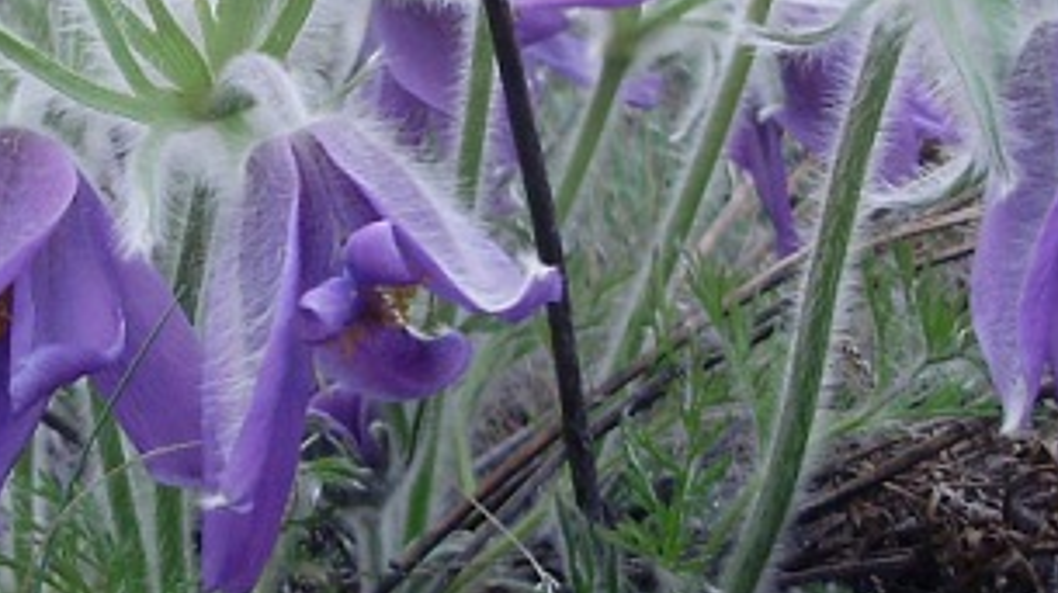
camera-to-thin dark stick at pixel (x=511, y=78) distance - 37 cm
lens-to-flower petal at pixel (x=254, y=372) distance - 33 cm
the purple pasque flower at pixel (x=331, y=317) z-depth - 33 cm
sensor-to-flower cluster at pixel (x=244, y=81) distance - 35 cm
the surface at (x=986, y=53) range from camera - 34 cm
